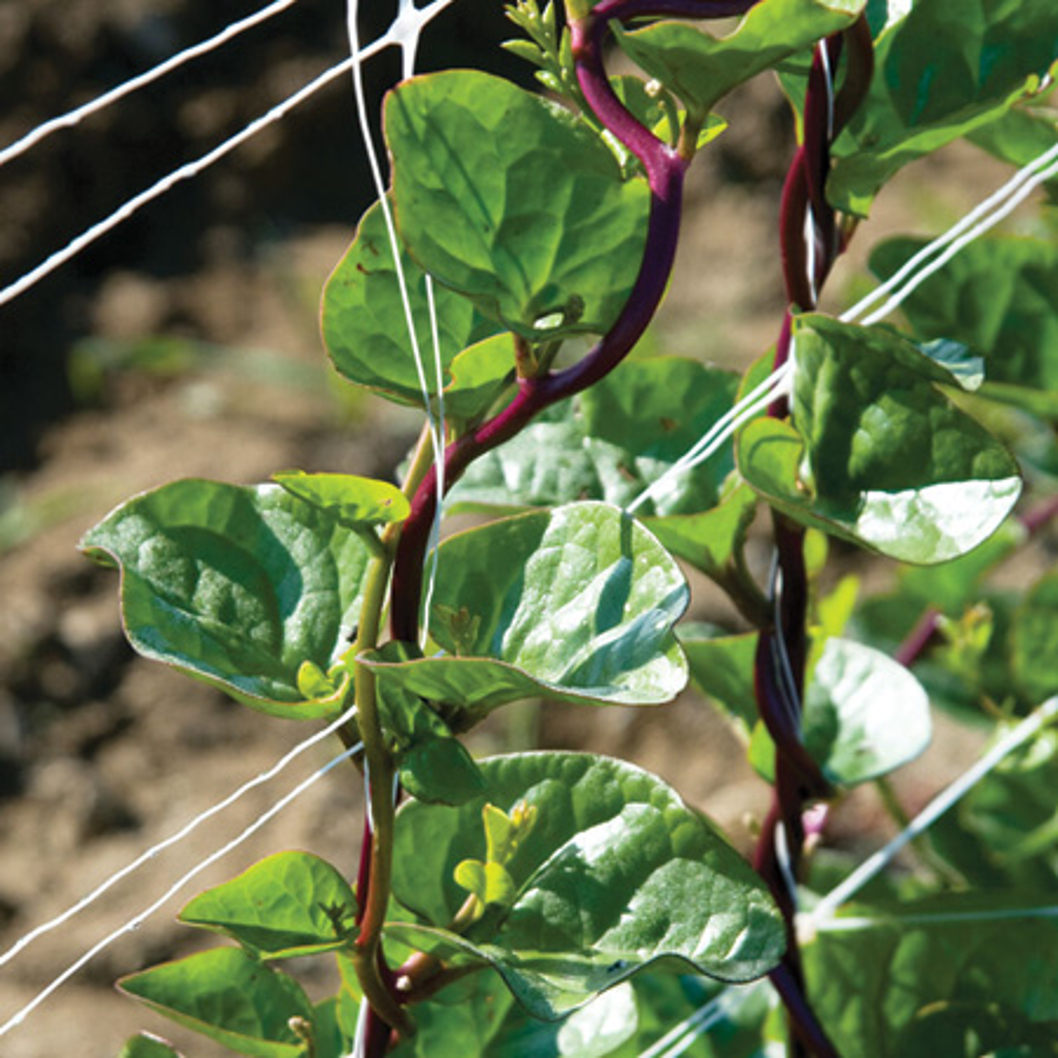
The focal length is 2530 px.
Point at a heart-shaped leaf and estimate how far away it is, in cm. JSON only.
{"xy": [588, 885], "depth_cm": 59.4}
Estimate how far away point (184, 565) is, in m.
0.597
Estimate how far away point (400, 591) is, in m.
0.572
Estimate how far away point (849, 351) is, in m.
0.624
